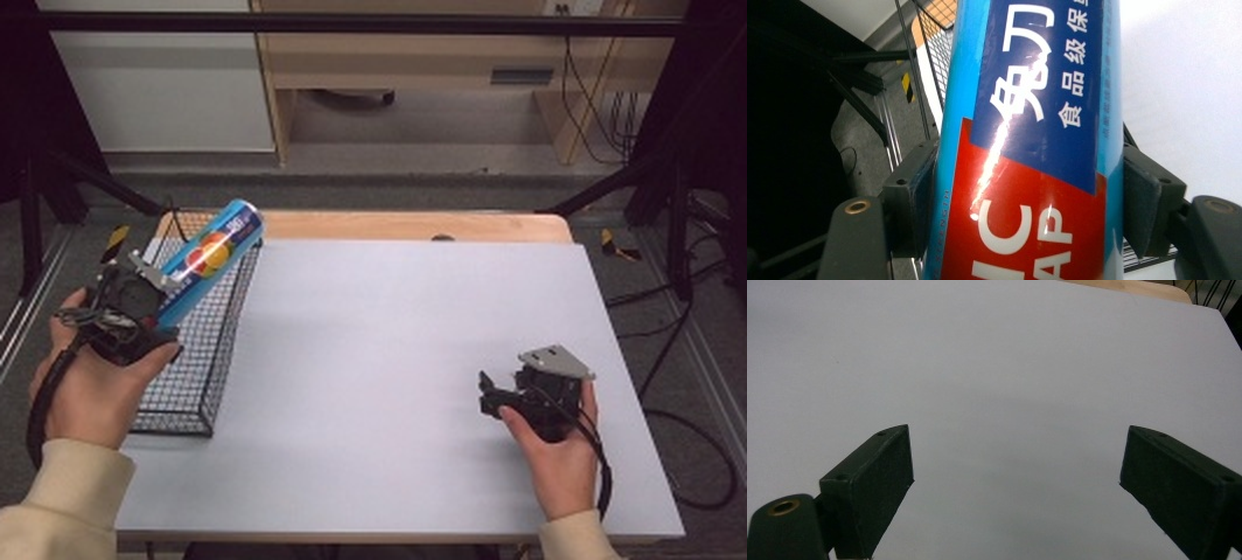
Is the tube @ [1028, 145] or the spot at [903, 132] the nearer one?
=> tube @ [1028, 145]
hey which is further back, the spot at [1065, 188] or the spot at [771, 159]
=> spot at [771, 159]
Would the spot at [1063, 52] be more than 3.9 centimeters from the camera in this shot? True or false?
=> True.
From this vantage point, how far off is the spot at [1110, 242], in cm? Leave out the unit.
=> 6.7
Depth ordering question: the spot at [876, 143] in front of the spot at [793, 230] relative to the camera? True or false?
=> False.
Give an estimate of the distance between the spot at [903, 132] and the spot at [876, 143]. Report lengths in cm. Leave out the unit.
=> 20.3
